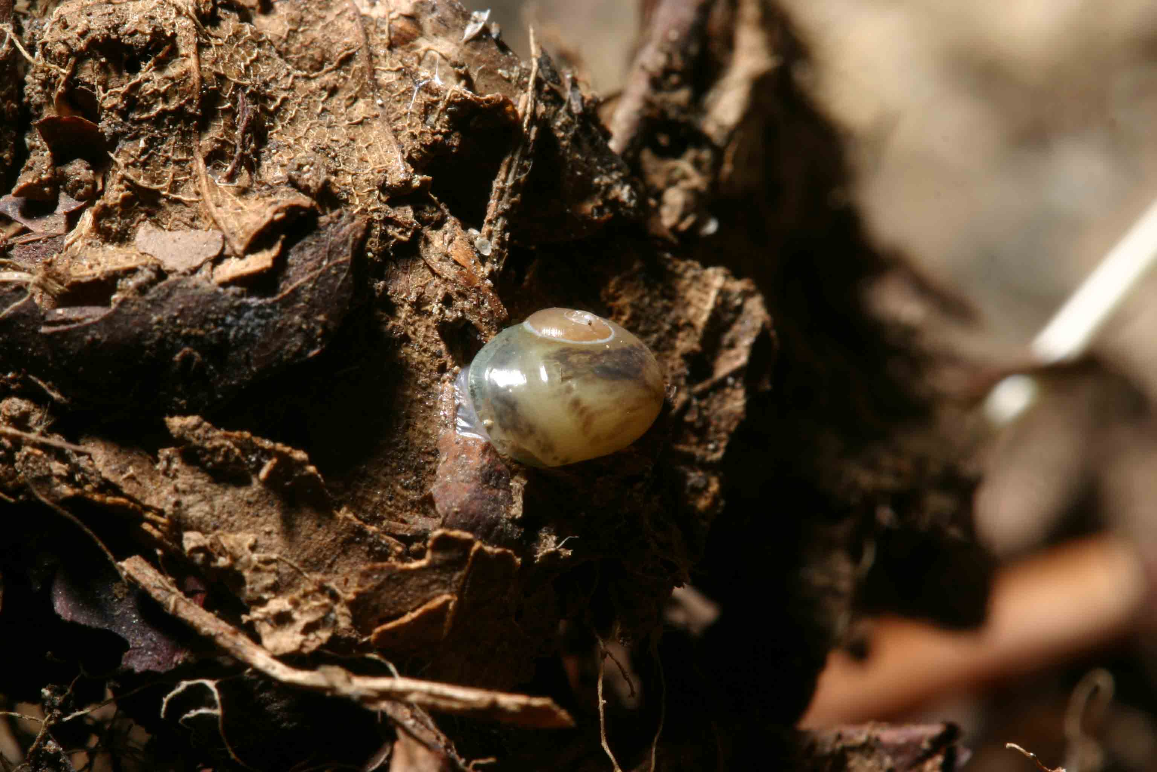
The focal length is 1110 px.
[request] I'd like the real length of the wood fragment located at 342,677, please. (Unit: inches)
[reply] Roughly 0.4 inches.
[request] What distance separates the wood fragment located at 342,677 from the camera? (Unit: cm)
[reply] Roughly 2.4 centimeters.
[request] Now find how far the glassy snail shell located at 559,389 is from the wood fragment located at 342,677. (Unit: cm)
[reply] Roughly 0.8 centimeters.
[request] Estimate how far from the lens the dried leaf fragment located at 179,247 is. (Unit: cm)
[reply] Roughly 2.5 centimeters.
